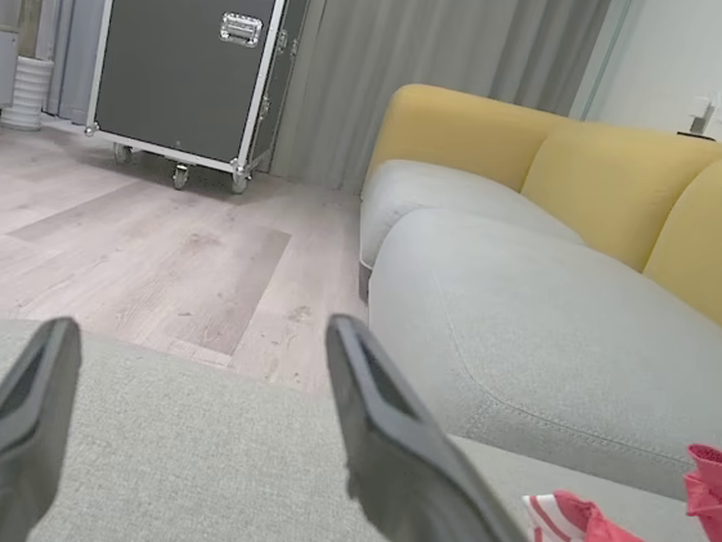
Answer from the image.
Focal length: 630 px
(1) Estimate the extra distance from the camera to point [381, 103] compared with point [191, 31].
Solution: approximately 120 centimeters
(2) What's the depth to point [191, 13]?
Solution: approximately 244 centimeters
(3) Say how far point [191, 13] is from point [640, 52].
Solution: approximately 191 centimeters
